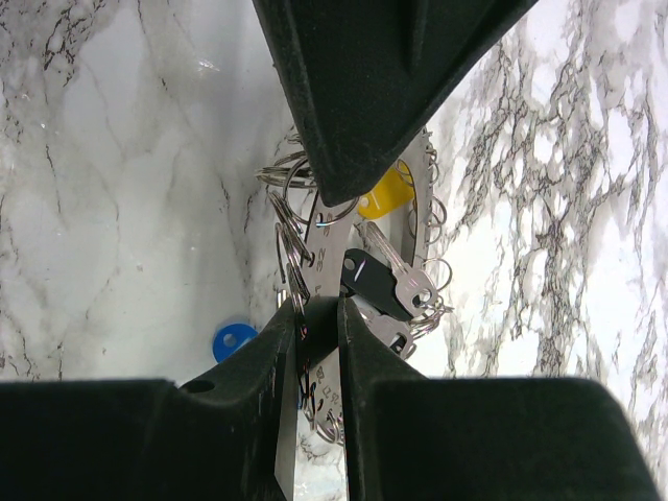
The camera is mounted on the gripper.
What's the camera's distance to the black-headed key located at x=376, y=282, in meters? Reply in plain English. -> The distance between the lens and the black-headed key located at x=376, y=282 is 0.200 meters.
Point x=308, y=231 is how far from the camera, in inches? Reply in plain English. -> Along the camera's viewing axis, point x=308, y=231 is 5.0 inches out.
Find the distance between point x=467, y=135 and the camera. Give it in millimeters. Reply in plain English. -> Looking through the camera, point x=467, y=135 is about 255 millimeters away.
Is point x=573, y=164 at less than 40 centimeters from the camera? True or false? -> True.
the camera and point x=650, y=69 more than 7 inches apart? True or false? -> True.
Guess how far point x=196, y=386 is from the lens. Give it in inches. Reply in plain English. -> The estimated depth of point x=196, y=386 from the camera is 2.9 inches.
